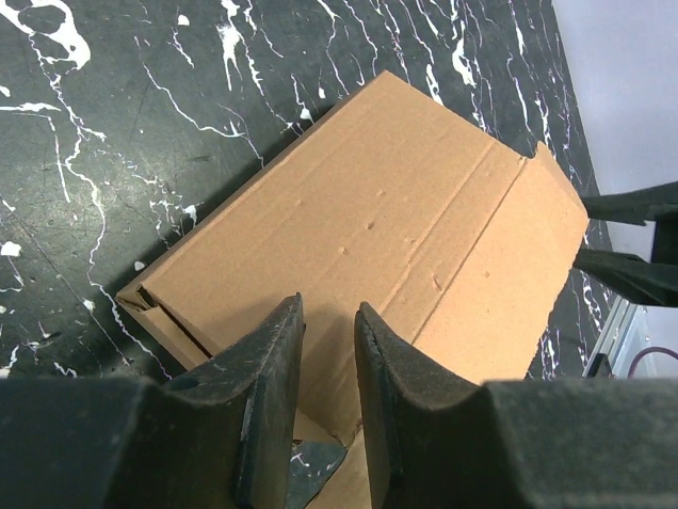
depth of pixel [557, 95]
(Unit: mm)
Looks like 507 millimeters.

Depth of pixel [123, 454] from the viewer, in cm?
The depth is 3.1 centimeters.

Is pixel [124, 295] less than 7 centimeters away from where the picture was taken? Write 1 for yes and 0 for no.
0

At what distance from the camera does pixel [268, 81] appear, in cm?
Maybe 24.2 centimeters.

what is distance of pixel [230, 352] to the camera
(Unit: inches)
The depth is 3.7 inches.

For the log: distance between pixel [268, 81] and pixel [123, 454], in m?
I'd say 0.242 meters.

